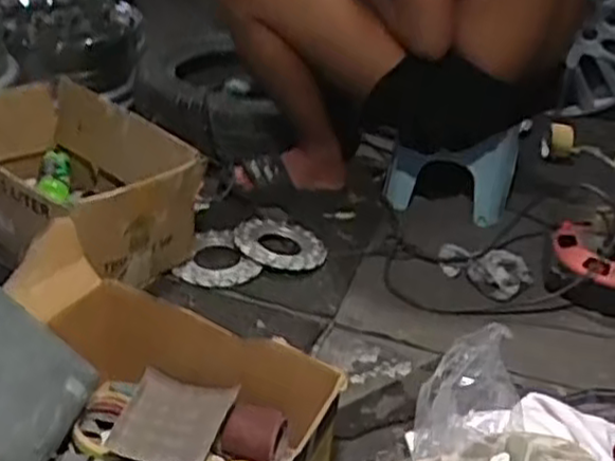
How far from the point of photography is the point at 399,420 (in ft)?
3.34

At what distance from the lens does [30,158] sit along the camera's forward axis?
54.93 inches

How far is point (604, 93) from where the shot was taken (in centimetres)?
180.4

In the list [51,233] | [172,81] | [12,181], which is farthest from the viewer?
[172,81]

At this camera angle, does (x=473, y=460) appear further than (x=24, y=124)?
No

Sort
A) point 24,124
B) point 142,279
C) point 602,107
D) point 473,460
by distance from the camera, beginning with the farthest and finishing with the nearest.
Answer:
point 602,107 → point 24,124 → point 142,279 → point 473,460

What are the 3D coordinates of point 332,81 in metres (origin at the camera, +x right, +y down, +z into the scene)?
(0.052, -0.307, 1.590)

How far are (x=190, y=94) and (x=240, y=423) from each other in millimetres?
816

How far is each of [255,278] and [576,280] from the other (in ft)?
1.73

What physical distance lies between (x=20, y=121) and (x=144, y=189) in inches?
14.81

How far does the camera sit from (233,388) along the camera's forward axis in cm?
92.2

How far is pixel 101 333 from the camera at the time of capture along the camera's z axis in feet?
3.22

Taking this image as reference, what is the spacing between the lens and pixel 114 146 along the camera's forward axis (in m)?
1.36

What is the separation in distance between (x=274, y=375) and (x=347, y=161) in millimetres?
742

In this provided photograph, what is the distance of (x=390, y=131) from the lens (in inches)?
66.13

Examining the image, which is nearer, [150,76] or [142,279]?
[142,279]

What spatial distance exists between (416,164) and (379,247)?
0.20m

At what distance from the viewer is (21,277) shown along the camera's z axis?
3.104 feet

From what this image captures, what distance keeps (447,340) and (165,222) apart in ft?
1.54

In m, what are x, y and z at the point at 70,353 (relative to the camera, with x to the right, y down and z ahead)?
(-0.274, 0.143, 0.893)

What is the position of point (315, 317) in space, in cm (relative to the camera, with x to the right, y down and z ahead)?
(1.3, 13.8, 121.8)

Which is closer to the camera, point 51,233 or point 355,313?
point 51,233

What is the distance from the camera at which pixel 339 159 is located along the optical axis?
149.9 cm
